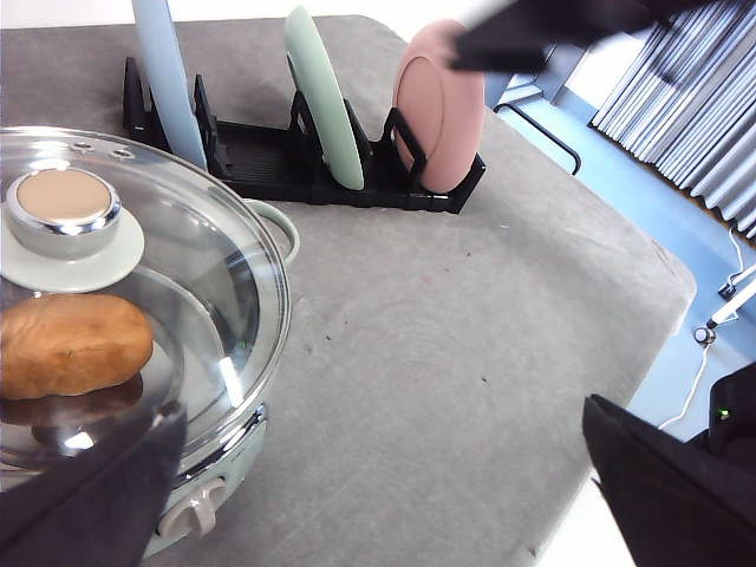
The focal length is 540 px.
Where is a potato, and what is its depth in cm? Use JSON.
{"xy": [69, 345], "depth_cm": 30.8}
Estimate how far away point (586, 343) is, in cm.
65.4
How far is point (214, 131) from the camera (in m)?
0.56
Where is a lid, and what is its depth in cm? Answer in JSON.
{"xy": [109, 215], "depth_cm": 26.0}
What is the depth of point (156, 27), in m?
0.43
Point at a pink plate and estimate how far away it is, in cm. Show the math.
Pixel: (440, 99)
Opposite edges: (418, 32), (467, 172)
Apparent span = sqrt((467 - 418)^2 + (172 - 32)^2) = 148 px
Real span: about 17.4 cm
Distance = focal length * real span / apparent span = 540 * 17.4 / 148 = 63.5 cm
